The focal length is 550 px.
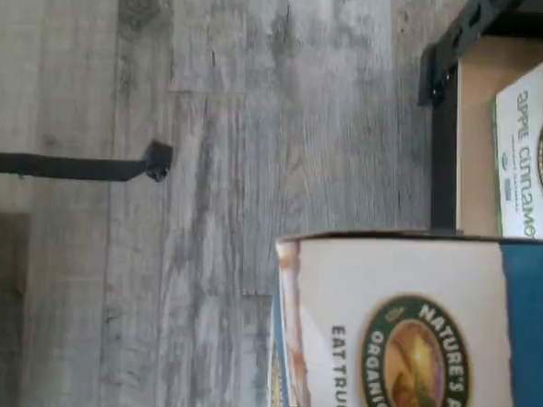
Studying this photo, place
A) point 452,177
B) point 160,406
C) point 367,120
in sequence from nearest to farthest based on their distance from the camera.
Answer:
point 452,177
point 160,406
point 367,120

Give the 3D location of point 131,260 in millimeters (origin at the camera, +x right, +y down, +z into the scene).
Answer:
(-120, 49, 481)

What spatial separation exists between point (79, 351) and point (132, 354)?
44 mm

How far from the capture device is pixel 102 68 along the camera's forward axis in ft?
1.657

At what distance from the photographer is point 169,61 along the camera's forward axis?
1.656 feet

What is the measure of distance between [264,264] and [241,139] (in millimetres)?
112

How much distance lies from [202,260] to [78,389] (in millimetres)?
148

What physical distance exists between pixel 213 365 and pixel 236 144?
0.191 meters

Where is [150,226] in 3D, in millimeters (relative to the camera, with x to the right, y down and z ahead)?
(-105, 20, 485)

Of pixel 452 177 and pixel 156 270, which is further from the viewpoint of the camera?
pixel 156 270

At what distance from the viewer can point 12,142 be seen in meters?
0.497

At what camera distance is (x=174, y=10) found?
0.511 metres

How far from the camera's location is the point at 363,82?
50.0 cm

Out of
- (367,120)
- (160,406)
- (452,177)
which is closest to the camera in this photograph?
(452,177)

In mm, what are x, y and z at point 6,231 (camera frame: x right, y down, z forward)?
(-228, 24, 486)

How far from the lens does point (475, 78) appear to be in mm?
416

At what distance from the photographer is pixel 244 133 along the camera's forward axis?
1.622ft

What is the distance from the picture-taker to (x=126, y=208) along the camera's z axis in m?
0.487

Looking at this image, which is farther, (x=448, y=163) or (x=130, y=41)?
(x=130, y=41)

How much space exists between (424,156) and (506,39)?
0.116 m

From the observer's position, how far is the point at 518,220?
0.367m

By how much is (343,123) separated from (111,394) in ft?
1.002

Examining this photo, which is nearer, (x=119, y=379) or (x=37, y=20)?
(x=119, y=379)
